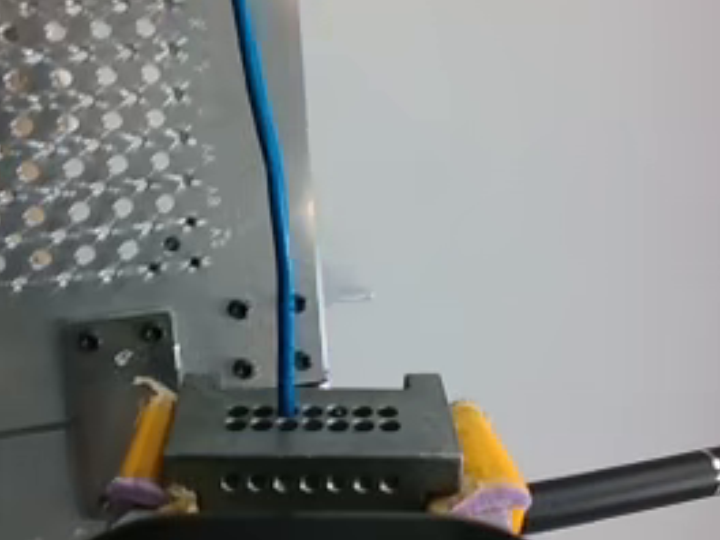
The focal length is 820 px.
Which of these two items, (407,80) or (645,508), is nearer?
(407,80)

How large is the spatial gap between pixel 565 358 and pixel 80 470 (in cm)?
28.5

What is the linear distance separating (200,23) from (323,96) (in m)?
0.08

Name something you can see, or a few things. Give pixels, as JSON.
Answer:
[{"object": "connector", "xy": [309, 432]}]

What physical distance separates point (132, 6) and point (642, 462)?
0.40 metres

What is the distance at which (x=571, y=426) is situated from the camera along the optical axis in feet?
1.66

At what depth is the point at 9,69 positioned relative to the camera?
0.36 metres

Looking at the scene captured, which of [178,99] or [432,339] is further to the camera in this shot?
[432,339]

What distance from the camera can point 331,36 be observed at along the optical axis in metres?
0.43

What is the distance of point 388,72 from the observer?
0.44 metres

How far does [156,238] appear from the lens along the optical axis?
387 millimetres

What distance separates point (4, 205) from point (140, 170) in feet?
0.21

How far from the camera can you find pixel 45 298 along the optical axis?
0.37 m

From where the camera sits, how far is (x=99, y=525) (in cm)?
39.2

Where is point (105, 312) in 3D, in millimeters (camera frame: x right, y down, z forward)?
(-121, 20, 383)

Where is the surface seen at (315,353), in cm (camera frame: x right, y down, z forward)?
(-2.3, 4.2, 41.4)

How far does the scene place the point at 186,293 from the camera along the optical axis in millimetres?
394

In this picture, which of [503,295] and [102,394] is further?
[503,295]
